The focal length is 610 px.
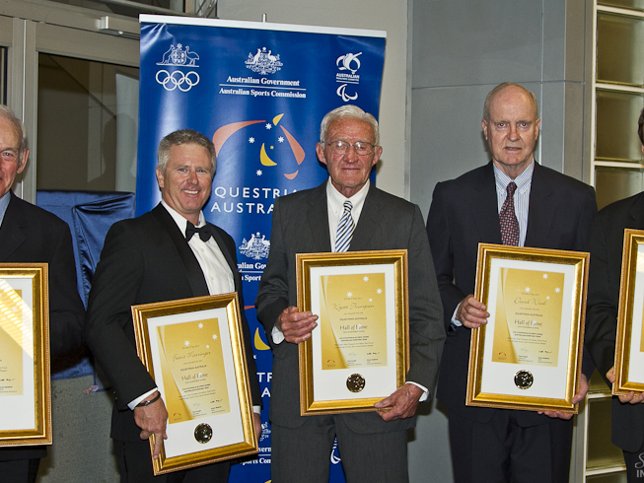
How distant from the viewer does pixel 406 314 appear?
8.56 feet

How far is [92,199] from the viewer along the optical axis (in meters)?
4.37

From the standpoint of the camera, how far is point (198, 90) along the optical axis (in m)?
3.86

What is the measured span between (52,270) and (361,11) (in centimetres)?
328

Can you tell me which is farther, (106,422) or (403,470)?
(106,422)

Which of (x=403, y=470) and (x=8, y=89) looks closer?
(x=403, y=470)

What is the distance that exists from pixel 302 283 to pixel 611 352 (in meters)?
1.39

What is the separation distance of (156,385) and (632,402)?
196 centimetres

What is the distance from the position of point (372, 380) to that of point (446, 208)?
93 centimetres

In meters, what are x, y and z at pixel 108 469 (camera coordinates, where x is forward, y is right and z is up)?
(4.43, -1.53, -1.64)

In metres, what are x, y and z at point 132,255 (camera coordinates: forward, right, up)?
(2.50, -0.77, -0.06)

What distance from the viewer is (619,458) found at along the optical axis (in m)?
4.24

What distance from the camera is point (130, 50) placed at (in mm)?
4566

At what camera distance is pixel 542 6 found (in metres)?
4.19

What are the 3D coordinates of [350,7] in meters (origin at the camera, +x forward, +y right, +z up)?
(4.79, 0.22, 1.82)

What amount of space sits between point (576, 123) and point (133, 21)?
3206 millimetres

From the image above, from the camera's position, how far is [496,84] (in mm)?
4353

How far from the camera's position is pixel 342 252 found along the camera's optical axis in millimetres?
2590

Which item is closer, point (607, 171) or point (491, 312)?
point (491, 312)

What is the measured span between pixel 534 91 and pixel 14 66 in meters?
3.50

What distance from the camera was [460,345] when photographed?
2.88 meters
